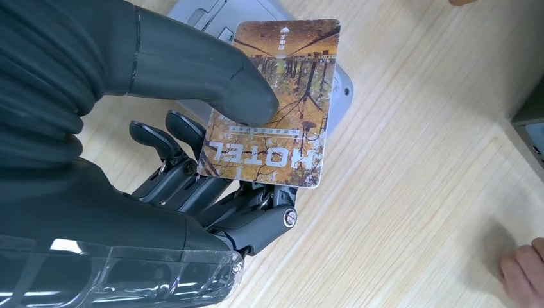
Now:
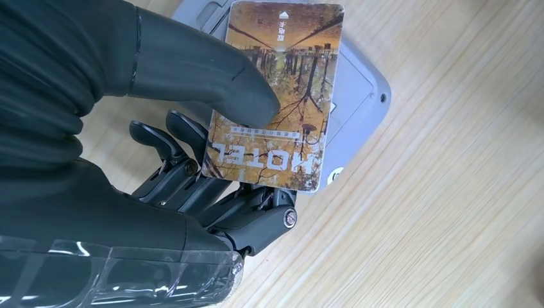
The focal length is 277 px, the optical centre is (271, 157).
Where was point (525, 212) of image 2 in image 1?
[472, 189]
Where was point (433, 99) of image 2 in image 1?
[389, 92]
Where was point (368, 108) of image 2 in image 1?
[334, 100]
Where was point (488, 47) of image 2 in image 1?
[431, 48]
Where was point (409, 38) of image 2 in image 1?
[366, 40]
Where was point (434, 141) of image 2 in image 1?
[393, 129]
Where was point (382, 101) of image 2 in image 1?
[346, 94]
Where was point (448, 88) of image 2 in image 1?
[401, 83]
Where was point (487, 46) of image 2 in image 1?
[430, 47]
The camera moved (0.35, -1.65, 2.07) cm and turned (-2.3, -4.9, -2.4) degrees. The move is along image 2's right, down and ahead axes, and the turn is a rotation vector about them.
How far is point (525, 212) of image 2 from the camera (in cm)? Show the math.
Match in image 1: (472, 189)
Lens distortion: small
Corrected for the turn = (472, 189) rotated by (2.3, 4.9, 2.4) degrees = (508, 189)
Parallax in y = 189 - 212 = -23 px
Pixels from centre = 189 - 157 = 32 px
Depth = (focal length · move down - pixels from centre · move ahead) / parallax = (277 · (-1.65) - 32 · 2.07) / (-23) = (-457.05 - 66.24) / (-23) = -523.29 / (-23) = 22.8 cm
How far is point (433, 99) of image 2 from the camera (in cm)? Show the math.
Match in image 1: (389, 92)
Lens distortion: small
Corrected for the turn = (389, 92) rotated by (2.3, 4.9, 2.4) degrees = (423, 83)
Parallax in y = 83 - 99 = -16 px
Pixels from centre = 83 - 157 = -74 px
Depth = (focal length · move down - pixels from centre · move ahead) / parallax = (277 · (-1.65) - (-74) · 2.07) / (-16) = (-457.05 - (-153.18)) / (-16) = -303.87 / (-16) = 19.0 cm
